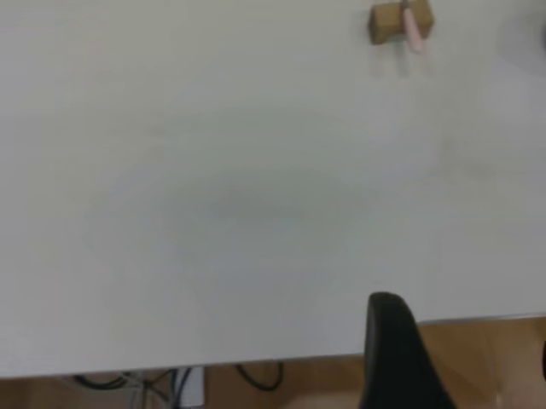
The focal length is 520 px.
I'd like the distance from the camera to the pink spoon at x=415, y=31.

Roughly 53.0 cm from the viewpoint.

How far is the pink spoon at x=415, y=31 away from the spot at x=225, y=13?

Around 21.0 cm.

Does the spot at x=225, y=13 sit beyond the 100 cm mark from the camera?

No

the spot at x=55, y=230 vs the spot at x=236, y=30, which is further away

The spot at x=236, y=30.

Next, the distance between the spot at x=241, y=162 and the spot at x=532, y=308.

The distance is about 29.6 cm.

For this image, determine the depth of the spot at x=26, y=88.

I'd estimate 55.3 cm.

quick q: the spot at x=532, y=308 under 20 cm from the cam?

No

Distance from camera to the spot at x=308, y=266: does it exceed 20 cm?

Yes

